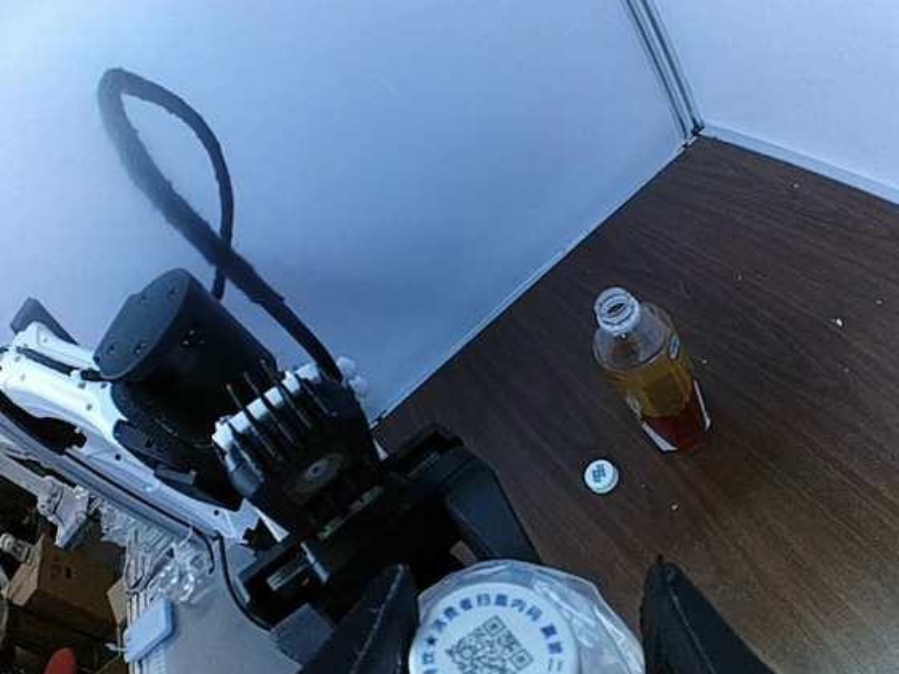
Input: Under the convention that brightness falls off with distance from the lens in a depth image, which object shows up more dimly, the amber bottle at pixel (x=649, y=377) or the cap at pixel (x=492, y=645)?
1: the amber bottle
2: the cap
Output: 1
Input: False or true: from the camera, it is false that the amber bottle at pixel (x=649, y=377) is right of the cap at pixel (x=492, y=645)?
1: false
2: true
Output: 1
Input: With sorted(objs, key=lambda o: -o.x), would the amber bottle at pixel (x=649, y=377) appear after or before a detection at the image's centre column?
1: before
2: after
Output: 1
